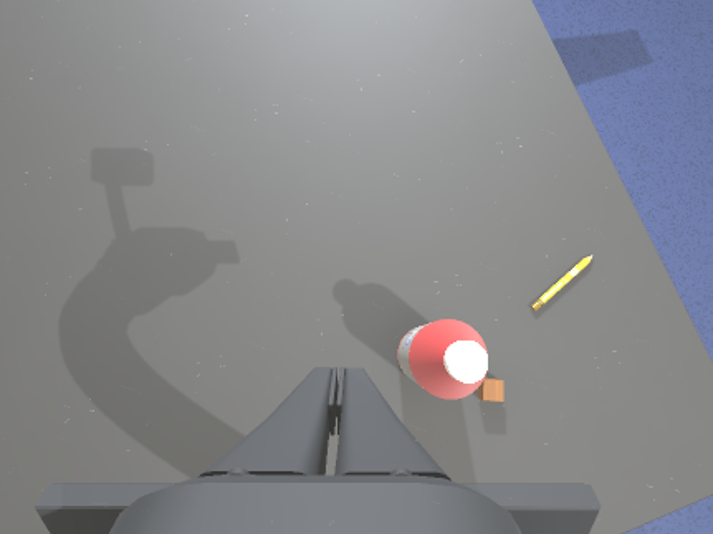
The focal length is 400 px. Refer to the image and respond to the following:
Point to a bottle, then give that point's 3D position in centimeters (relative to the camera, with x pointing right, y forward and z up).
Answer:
(432,357), at (6.3, 33.0, -7.3)

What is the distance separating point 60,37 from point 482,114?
24.36 inches

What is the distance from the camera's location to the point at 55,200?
0.55 m

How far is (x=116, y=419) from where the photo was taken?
499 mm

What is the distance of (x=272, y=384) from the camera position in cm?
50.1

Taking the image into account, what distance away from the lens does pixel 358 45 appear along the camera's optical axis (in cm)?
58.7

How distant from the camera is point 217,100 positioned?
57.5cm

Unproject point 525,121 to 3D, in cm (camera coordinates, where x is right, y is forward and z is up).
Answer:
(24.2, 55.9, 20.9)

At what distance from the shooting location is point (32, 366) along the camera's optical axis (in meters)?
0.51

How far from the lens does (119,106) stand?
22.66 inches

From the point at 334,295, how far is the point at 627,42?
1531 mm

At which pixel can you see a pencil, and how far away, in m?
(561, 283), 0.507 m

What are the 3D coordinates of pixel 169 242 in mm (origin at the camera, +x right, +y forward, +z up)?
(-240, 537, 33)

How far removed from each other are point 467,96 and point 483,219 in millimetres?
185

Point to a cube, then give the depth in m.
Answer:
[492,390], 0.470 m

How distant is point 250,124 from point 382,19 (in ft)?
0.85

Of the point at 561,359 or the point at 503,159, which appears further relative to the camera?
the point at 503,159

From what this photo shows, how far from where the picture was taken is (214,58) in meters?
0.59
